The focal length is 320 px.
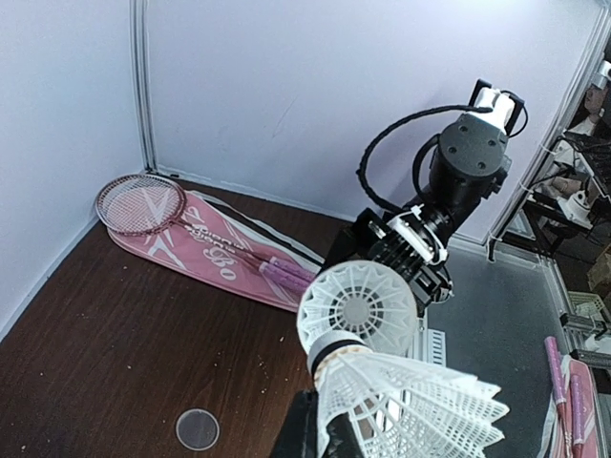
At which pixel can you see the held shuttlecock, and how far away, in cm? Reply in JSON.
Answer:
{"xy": [406, 402], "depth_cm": 8.9}

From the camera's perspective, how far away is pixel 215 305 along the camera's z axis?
1.875ft

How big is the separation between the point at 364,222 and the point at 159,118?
2.509 ft

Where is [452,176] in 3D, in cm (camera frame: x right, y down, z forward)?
(11.5, -5.1, 24.5)

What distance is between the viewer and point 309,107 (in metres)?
0.70

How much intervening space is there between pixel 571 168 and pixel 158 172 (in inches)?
45.64

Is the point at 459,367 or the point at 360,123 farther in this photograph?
the point at 360,123

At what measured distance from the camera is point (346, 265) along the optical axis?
17.6 centimetres

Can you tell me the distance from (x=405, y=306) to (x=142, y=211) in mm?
716

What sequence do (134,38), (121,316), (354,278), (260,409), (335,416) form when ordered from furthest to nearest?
(134,38), (121,316), (260,409), (354,278), (335,416)

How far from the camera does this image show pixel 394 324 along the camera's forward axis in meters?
0.17

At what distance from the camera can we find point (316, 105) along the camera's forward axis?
697 mm

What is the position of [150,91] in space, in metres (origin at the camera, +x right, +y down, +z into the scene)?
(-0.446, -0.403, 0.739)

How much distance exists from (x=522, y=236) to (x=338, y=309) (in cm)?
100.1

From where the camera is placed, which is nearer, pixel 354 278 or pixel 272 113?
pixel 354 278

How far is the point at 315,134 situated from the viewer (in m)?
0.74

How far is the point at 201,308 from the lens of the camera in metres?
0.56

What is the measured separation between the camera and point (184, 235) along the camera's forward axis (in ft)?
2.23
